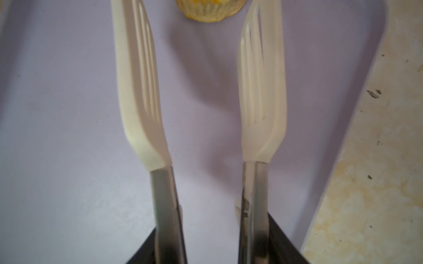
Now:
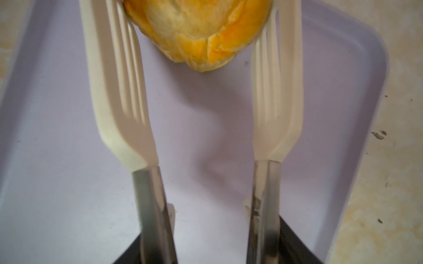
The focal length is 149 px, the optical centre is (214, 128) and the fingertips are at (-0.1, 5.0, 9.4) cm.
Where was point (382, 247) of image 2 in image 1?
[370, 202]
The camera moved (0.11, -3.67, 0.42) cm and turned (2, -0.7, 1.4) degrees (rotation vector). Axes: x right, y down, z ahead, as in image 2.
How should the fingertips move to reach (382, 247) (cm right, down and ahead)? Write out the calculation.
Match in image 1: (370, 202)
Lens distortion: small
Without the rotation = (370, 202) rotated by (-2, 0.7, -1.4) degrees = (379, 206)
Shift in y = 206 - 247 = -41 px
Pixels from centre = 206 - 128 = 78 px
Depth = (focal length × move down - pixels from centre × move ahead) / shift = (149 × (-3.67) - 78 × 0.42) / (-41) = (-546.83 - 32.76) / (-41) = -579.59 / (-41) = 14.1 cm
Right of the camera ≈ 16.0 cm
Down from the camera ≈ 10.7 cm
From the fingertips = (right, down, depth) - fingertips = (16.0, 10.7, 14.1) - (-0.1, 5.0, 9.4) = (16.1, 5.7, 4.7) cm
Between the fingers? no
